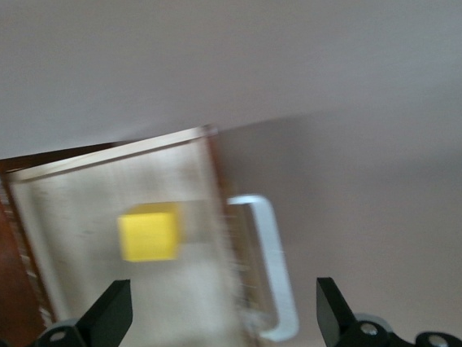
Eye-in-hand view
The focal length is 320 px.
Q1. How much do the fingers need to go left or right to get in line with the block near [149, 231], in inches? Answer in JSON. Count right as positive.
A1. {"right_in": -3}

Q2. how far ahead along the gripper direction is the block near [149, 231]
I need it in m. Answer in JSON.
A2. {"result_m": 0.13}

